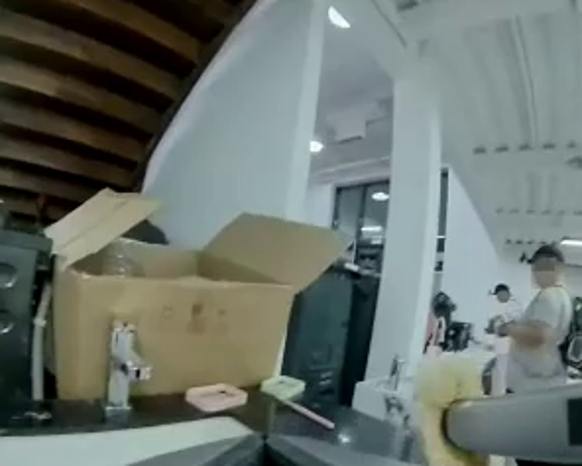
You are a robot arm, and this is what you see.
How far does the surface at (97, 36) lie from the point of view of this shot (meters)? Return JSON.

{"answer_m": 1.36}

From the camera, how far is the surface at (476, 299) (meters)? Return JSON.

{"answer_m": 3.67}

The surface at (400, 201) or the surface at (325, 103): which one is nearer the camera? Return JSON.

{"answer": "surface at (400, 201)"}

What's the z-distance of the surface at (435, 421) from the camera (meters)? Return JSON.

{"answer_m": 0.12}

